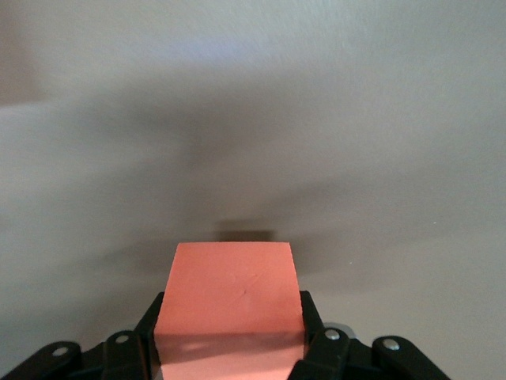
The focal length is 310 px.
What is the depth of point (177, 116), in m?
0.162
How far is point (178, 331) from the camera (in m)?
0.121
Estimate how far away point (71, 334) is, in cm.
22.9
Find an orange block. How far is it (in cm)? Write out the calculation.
Position in the image: (229, 324)
Opposite edges: (160, 311), (301, 311)
Size in the image = 301 - 160 = 141 px
Physical size: about 6.0 cm
Distance = focal length * physical size / size in the image = 310 * 6.0 / 141 = 13.2 cm
